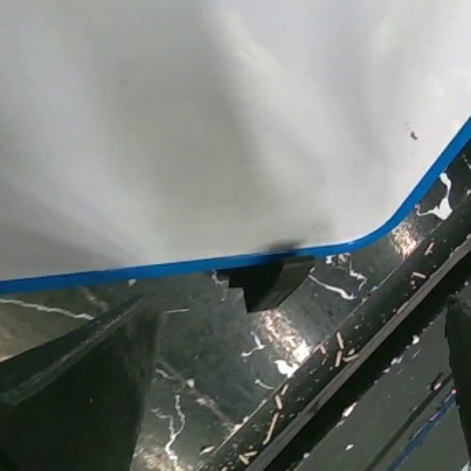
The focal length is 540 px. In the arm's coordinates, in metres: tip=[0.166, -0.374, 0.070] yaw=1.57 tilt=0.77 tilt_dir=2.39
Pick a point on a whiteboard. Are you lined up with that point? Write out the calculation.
Whiteboard: pixel (122, 88)
Where the gripper would land if lowered vertically: (249, 271)
Offset right in the image ≈ -0.045 m
Offset up in the image ≈ 0.060 m
Image right, in the arm's axes = (cos(yaw), sin(yaw)) = (cos(1.57), sin(1.57)) = (0.001, 1.000)
Image up, in the arm's axes = (-sin(yaw), cos(yaw)) = (-1.000, 0.001)
Move = offset right * image right + offset up * image up = -0.045 * (0.001, 1.000) + 0.060 * (-1.000, 0.001) = (-0.060, -0.045) m
Target = tip + move = (0.166, -0.374) + (-0.060, -0.045) = (0.106, -0.419) m
Length of the move = sqrt((-0.060)^2 + (-0.045)^2) = 0.075 m
Lined up (within 0.02 m)? 0.075 >= 0.02, so no
